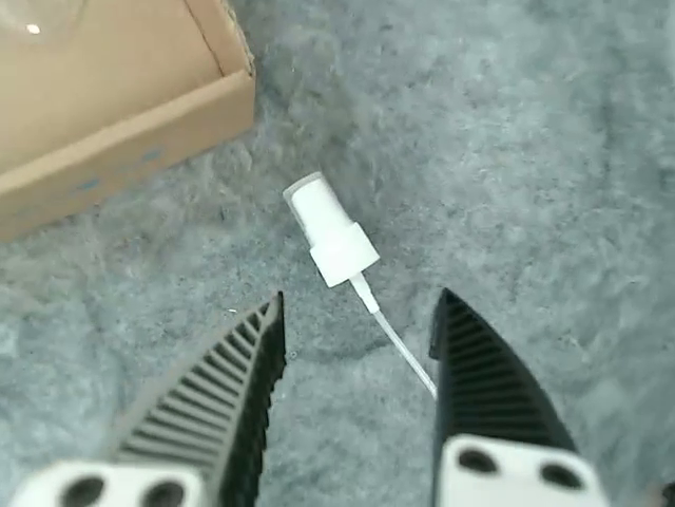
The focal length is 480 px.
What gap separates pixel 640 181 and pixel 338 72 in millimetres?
156

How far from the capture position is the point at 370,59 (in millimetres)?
220

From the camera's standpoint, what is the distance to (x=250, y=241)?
8.00 inches

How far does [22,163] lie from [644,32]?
30.0cm

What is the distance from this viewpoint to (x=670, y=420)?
0.732 ft

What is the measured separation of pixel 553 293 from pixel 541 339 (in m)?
0.022

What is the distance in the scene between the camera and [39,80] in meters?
0.198

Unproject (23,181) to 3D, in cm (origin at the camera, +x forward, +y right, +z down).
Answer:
(14.8, -9.7, -2.3)

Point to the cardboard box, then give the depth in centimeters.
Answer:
(127, 137), 15.5 centimeters

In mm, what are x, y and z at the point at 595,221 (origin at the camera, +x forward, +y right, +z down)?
(227, 123, -16)

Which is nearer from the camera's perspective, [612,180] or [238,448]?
[238,448]

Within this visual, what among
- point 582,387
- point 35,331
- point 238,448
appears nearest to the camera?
point 238,448

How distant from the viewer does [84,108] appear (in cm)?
19.9

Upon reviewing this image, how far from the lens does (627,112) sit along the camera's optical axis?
23.6cm

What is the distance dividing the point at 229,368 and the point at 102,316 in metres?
0.113

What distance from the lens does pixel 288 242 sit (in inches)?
8.09

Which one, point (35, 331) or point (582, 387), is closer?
point (35, 331)

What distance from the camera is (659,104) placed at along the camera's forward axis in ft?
0.786
